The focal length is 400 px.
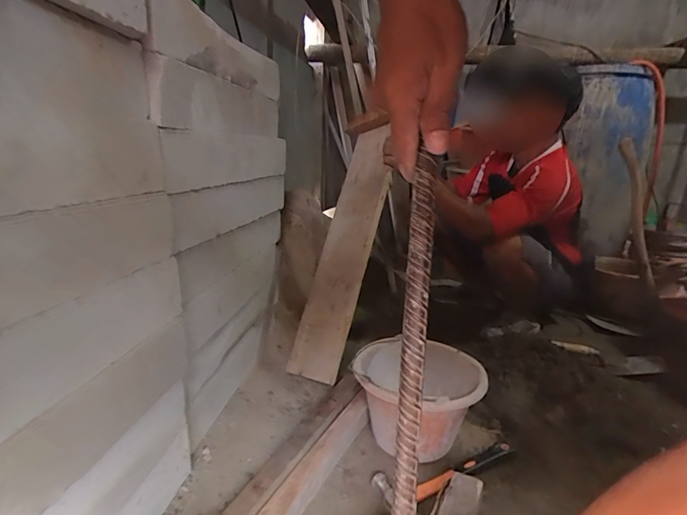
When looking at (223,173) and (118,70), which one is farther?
(223,173)

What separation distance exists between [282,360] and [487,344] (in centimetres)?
59.9

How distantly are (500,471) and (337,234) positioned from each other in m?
0.677

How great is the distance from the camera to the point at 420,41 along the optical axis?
0.938ft

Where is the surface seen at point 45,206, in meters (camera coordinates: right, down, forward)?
(-0.294, -0.050, 0.390)

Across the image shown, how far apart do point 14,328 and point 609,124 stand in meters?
1.912

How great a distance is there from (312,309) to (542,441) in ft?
1.946

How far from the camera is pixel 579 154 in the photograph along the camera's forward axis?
5.292 ft

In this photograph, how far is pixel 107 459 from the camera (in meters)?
0.490

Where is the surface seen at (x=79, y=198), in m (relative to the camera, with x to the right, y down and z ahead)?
(-0.289, -0.064, 0.433)

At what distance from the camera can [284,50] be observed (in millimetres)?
1581

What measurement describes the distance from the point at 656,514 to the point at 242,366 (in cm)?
87.9

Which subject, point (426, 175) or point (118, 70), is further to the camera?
point (118, 70)

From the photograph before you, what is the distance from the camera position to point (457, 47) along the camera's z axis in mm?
290

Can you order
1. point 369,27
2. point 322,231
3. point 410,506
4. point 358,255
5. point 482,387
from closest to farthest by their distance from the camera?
point 410,506, point 482,387, point 358,255, point 322,231, point 369,27

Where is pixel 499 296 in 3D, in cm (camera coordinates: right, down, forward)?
(56.0, 14.1, 143.2)

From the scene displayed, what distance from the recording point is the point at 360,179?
1.138m

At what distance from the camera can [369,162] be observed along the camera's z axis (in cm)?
113.7

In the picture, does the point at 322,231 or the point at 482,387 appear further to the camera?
the point at 322,231

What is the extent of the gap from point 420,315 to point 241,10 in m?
1.333

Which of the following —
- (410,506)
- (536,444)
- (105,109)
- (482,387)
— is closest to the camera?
(410,506)

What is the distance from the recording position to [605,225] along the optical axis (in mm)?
1636

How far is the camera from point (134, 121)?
52.4 cm
